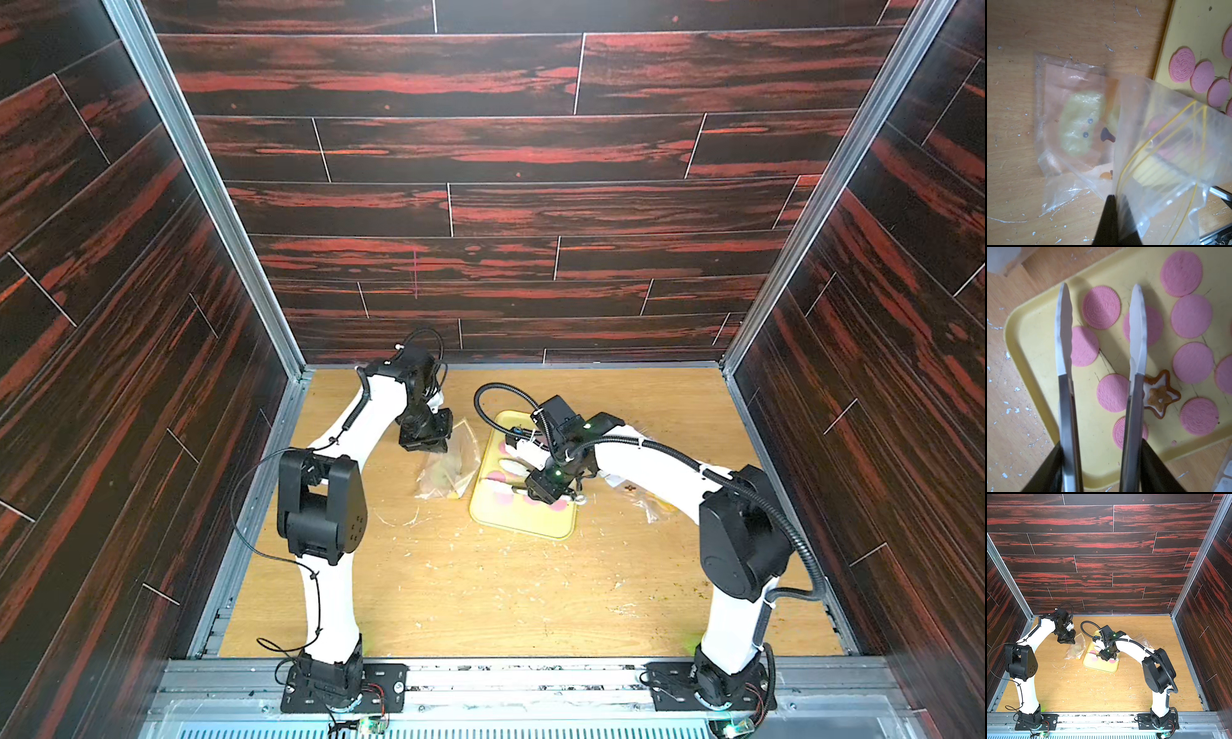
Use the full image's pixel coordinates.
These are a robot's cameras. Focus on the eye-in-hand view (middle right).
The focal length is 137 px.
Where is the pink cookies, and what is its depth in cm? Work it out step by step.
Position in the image: (1101, 307)
Edges: (1082, 307), (1120, 307)
Span in pixels = 1120 - 1082 = 38 px
Physical span ≈ 4.3 cm
Distance from the camera = focal length · physical span / span in pixels = 137 · 4.3 / 38 = 15.5 cm
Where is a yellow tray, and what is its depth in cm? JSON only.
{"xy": [1035, 342], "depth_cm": 16.2}
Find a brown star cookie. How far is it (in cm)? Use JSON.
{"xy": [1159, 395], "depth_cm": 14.4}
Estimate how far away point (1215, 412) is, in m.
0.158
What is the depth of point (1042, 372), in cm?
16.6
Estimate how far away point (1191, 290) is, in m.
0.147
